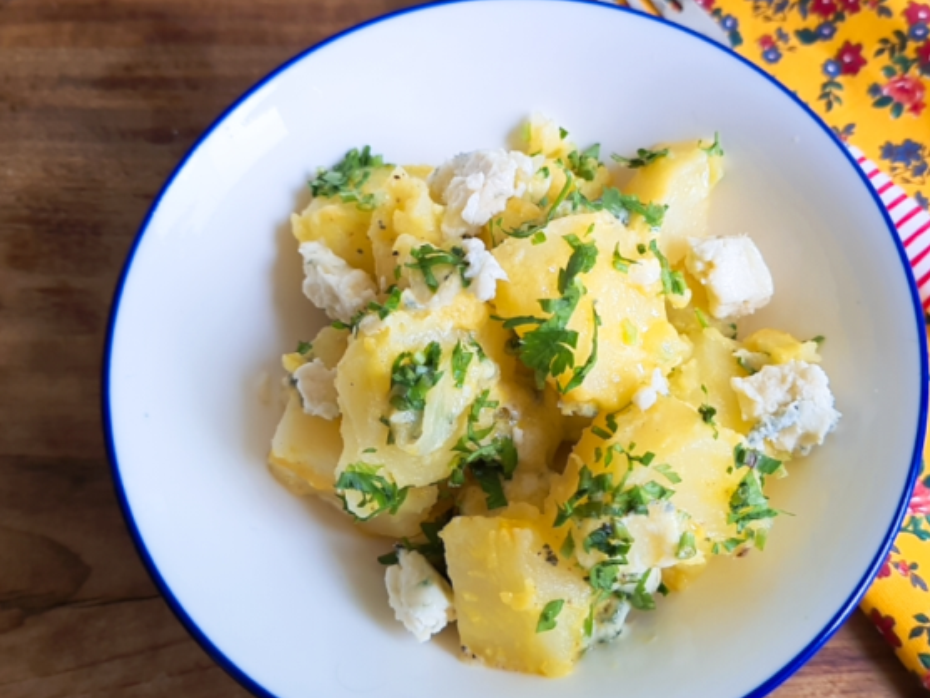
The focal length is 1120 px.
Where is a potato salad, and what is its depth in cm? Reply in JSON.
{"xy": [540, 388], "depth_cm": 26.9}
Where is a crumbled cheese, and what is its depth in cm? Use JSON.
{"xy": [787, 408], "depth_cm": 27.6}
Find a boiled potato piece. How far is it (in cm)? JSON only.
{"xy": [611, 299], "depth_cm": 26.6}
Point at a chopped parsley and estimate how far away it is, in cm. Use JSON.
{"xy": [555, 328], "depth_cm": 25.5}
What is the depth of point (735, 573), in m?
0.281
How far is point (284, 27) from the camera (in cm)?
37.3
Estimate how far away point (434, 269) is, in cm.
26.4
